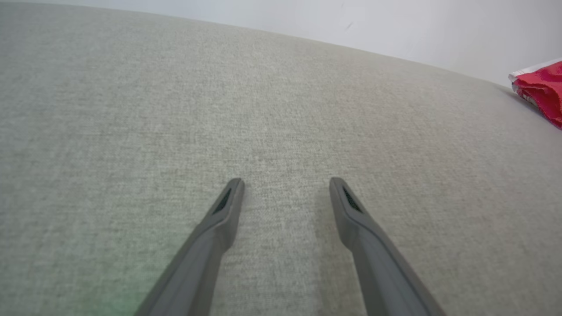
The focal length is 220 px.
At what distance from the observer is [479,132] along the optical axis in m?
0.184

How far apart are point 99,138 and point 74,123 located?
0.70 inches

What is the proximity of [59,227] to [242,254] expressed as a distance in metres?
0.067

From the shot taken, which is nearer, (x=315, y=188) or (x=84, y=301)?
(x=84, y=301)

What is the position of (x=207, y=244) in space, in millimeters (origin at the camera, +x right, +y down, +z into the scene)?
(-23, 30, 68)

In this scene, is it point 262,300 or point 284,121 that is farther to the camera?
point 284,121

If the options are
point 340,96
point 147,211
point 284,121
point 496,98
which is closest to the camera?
point 147,211

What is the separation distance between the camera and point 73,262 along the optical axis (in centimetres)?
6.8

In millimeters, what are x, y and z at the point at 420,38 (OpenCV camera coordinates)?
(356, -286, 531)

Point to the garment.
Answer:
[542, 87]

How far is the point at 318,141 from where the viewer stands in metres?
0.127

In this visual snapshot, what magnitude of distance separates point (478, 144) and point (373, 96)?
9.2cm

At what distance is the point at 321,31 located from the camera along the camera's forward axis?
1.578 ft

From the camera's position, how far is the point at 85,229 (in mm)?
75

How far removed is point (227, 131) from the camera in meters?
0.119

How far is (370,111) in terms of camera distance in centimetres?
16.3

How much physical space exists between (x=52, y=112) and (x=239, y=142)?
0.319 feet

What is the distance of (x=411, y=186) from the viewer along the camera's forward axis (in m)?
0.119
